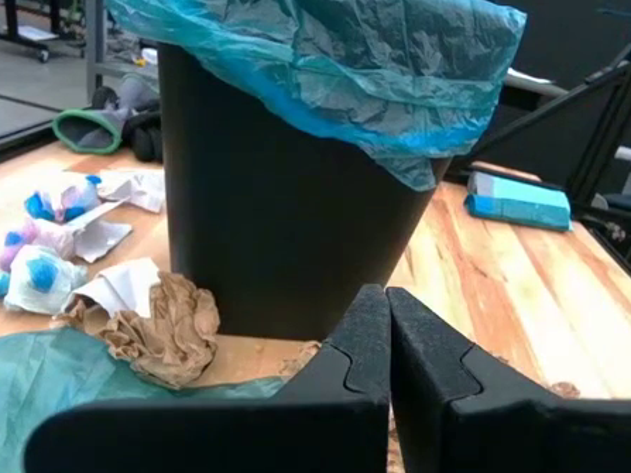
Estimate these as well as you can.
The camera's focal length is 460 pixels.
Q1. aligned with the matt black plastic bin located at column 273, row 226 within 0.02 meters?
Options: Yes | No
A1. No

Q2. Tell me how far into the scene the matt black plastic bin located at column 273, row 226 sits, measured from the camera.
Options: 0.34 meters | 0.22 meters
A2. 0.22 meters

